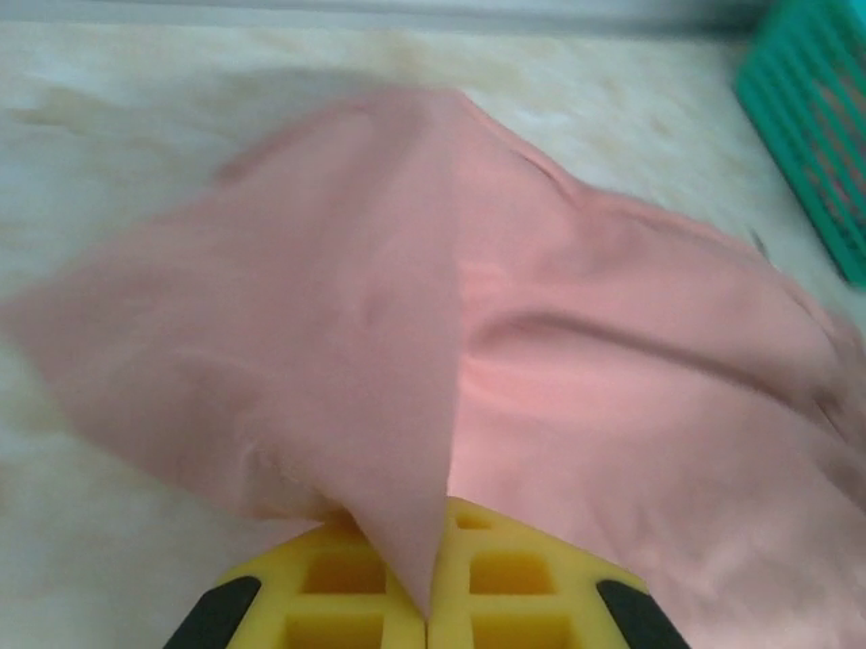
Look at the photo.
(1) Please estimate the fingertips' distance from the teal basket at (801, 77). I need it in inches. Roughly is fine. Spell it out.
Solution: seventeen inches
